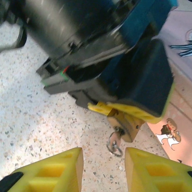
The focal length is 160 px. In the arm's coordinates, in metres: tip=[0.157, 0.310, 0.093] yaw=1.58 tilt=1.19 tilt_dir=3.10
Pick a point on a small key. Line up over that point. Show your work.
Small key: at (114, 140)
Going straight down, the gripper lands at: (93, 187)
Offset right in the picture ≈ 0.011 m
Offset up in the picture ≈ 0.020 m
Picture right, in the arm's axes = (cos(yaw), sin(yaw)) = (cos(1.58), sin(1.58)) = (-0.009, 1.000)
Picture up, in the arm's axes = (-sin(yaw), cos(yaw)) = (-1.000, -0.009)
Move = offset right × picture right + offset up × picture up = 0.011 × (-0.009, 1.000) + 0.020 × (-1.000, -0.009) = (-0.020, 0.011) m
Goal = tip + move = (0.157, 0.310) + (-0.020, 0.011) = (0.137, 0.321) m
Length of the move = √((-0.020)² + 0.011²) = 0.023 m
Lined up already (within 0.02 m)? 0.023 ≥ 0.02, so no
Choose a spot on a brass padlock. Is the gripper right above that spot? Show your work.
Brass padlock: at (127, 122)
Going straight down, the gripper lands at: (93, 187)
Offset right in the picture ≈ 0.019 m
Offset up in the picture ≈ 0.030 m
Picture right, in the arm's axes = (cos(yaw), sin(yaw)) = (cos(1.58), sin(1.58)) = (-0.009, 1.000)
Picture up, in the arm's axes = (-sin(yaw), cos(yaw)) = (-1.000, -0.009)
Move = offset right × picture right + offset up × picture up = 0.019 × (-0.009, 1.000) + 0.030 × (-1.000, -0.009) = (-0.030, 0.019) m
Goal = tip + move = (0.157, 0.310) + (-0.030, 0.019) = (0.127, 0.329) m
Length of the move = √((-0.030)² + 0.019²) = 0.036 m
Lined up (within 0.02 m)? 0.036 ≥ 0.02, so no
